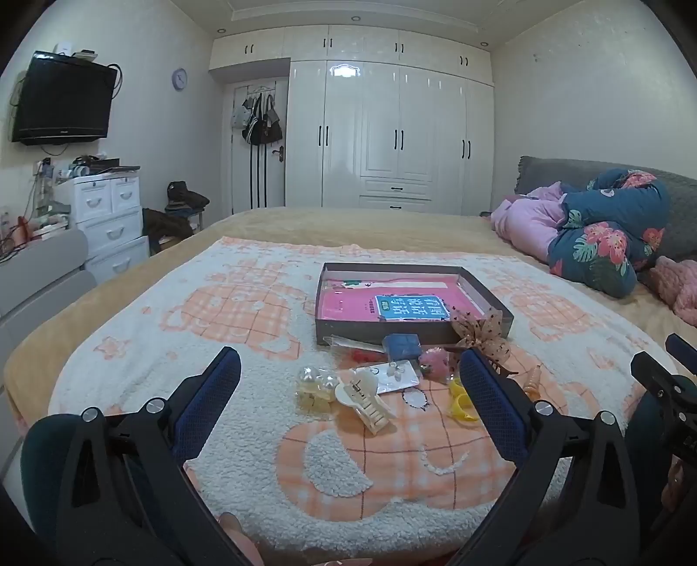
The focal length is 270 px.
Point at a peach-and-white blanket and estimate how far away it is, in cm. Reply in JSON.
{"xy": [244, 314], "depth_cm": 40.5}
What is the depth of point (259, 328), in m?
0.374
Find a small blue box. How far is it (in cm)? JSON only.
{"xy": [401, 346], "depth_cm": 30.2}
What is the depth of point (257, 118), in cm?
280.0
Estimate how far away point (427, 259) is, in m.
0.732
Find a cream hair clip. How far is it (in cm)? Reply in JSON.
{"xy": [370, 403], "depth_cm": 21.9}
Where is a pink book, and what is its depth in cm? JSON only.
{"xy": [349, 305], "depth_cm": 46.1}
